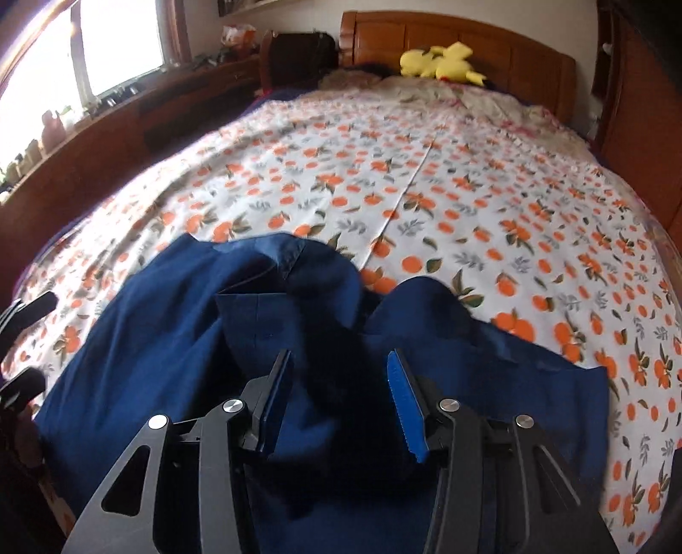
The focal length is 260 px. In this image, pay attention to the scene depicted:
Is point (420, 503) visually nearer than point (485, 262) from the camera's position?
Yes

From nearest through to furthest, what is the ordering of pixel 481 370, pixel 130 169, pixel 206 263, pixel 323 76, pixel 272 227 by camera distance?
pixel 481 370, pixel 206 263, pixel 272 227, pixel 130 169, pixel 323 76

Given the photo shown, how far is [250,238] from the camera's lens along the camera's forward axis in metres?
0.276

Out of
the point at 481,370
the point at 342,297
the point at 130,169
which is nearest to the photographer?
the point at 481,370

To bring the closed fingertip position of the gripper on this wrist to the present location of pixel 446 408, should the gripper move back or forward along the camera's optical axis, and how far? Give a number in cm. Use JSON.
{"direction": "back", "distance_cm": 6.0}

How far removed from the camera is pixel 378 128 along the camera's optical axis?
0.544 meters

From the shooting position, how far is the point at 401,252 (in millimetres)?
271

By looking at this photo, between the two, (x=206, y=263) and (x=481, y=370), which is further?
(x=206, y=263)

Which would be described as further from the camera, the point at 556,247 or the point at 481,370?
the point at 556,247

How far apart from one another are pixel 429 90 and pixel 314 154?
952mm

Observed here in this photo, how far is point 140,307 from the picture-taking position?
0.673ft

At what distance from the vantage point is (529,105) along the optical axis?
83.7 centimetres

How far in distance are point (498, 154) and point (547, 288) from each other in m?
0.414

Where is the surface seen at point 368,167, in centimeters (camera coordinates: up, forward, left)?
(20.4, 40.2, -4.6)

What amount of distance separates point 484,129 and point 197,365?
84.1 centimetres

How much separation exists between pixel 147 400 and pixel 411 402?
0.190 metres

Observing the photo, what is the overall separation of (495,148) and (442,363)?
60.1 cm

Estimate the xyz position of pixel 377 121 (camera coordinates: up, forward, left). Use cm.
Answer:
(43.9, 57.8, -9.4)

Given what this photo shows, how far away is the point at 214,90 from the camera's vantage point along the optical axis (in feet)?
3.336

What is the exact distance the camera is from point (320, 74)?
107.8 centimetres

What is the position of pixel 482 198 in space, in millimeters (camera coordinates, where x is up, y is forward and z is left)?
(137, 336, -213)

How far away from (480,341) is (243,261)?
0.204 m

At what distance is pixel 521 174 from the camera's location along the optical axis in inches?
15.89

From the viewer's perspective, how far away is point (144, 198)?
410mm

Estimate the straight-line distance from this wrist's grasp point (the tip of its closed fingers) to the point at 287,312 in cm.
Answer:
4.5

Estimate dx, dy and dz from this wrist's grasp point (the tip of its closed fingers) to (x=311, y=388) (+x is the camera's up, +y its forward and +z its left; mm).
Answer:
(-15, 0, 17)

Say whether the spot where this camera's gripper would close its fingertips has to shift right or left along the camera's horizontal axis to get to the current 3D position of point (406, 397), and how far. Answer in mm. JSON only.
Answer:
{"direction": "right", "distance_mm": 21}
